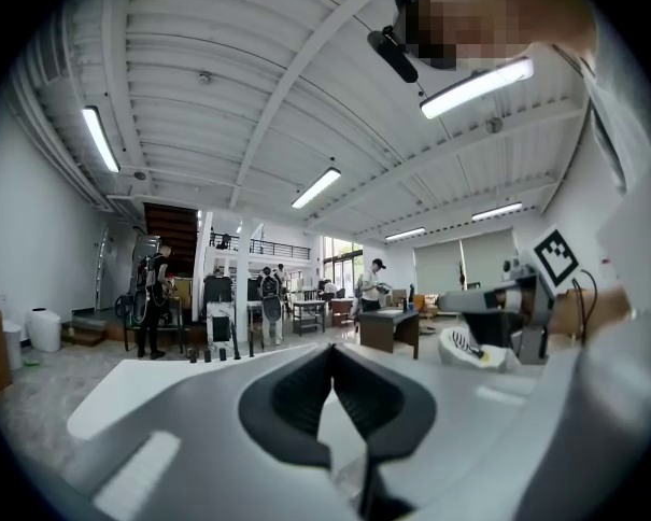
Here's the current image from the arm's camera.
<question>Give the depth of the surface at [456, 237] relative to the camera. Round it. Reply in plain English.</question>
<answer>I'd say 3.9 m.</answer>
<question>Give the depth of the surface at [457, 331] relative to the camera. Round it. Reply in plain English.</question>
<answer>I'd say 1.6 m.</answer>
<question>Give the depth of the surface at [214, 352] relative to the camera. Round it. Reply in plain English.</question>
<answer>I'd say 2.0 m.</answer>
<question>Give the depth of the surface at [201, 238] relative to the camera. Round it. Reply in plain English.</question>
<answer>I'd say 2.7 m.</answer>
